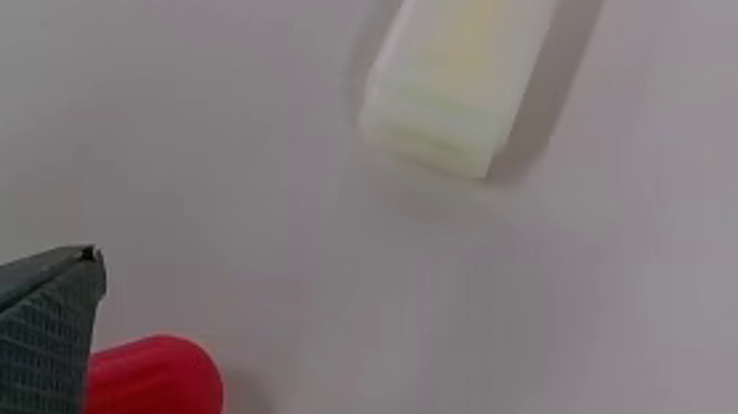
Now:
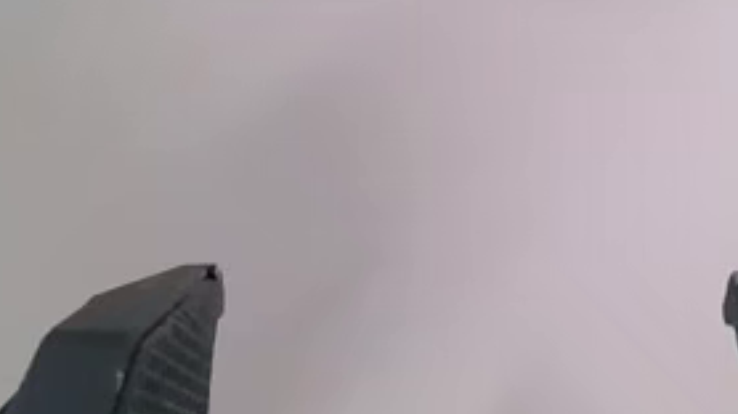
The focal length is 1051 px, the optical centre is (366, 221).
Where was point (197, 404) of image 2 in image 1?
on the gripper
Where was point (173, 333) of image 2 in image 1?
on the gripper
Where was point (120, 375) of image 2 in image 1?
on the gripper
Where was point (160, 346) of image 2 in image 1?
on the gripper
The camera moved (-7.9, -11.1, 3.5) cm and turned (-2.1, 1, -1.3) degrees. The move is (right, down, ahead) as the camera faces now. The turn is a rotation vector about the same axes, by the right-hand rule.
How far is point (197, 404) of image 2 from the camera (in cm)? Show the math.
In image 1: it moves with the camera, so can't triangulate
Depth ≈ 8.9 cm
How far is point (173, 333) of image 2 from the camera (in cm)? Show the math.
In image 1: it moves with the camera, so can't triangulate
Depth ≈ 8.3 cm
